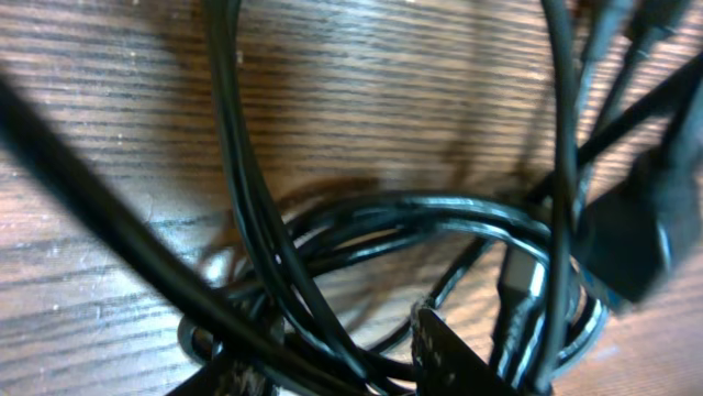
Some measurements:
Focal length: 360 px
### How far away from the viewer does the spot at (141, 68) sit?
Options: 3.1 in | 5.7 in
3.1 in

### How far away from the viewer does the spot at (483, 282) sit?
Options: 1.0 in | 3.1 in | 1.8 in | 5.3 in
5.3 in

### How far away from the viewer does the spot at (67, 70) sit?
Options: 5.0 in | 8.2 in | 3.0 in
3.0 in

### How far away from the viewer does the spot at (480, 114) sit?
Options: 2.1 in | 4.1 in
4.1 in

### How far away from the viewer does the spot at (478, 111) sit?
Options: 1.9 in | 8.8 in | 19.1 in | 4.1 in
4.1 in

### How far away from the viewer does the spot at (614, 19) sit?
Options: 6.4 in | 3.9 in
3.9 in

